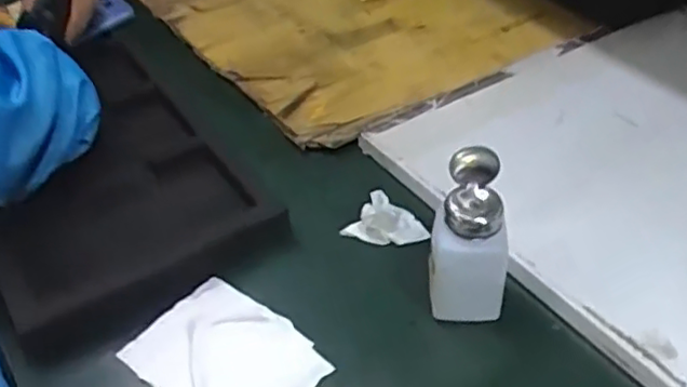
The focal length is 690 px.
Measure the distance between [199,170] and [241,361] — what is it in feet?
0.653

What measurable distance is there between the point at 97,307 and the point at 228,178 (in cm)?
16.3

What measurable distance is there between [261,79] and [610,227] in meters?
0.390

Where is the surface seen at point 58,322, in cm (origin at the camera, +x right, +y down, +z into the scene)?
(-20.7, 9.4, 51.0)

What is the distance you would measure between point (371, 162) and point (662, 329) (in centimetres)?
30.1

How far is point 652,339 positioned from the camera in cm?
48.2

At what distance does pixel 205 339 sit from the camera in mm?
512

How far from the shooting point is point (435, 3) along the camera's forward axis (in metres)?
0.873

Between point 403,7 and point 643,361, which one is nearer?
point 643,361

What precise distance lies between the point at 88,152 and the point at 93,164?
0.019m

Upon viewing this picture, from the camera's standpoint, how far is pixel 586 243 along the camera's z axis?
0.571 m

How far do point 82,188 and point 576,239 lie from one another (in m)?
0.419

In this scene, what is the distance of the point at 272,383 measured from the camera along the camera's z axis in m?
0.483

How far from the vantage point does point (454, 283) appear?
0.498 m

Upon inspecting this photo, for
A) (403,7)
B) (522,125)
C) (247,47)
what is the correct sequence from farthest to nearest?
(403,7) → (247,47) → (522,125)

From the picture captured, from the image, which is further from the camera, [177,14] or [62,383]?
[177,14]

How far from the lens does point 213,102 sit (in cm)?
71.6

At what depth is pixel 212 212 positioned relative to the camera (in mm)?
597

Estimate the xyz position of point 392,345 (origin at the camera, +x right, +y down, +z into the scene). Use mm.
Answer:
(37, 115, 519)

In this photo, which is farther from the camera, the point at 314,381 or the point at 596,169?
the point at 596,169

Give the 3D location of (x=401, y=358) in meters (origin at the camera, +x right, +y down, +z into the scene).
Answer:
(0.043, 0.123, 0.510)

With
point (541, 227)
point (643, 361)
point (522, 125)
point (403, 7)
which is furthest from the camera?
point (403, 7)

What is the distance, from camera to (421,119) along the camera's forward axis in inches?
27.13
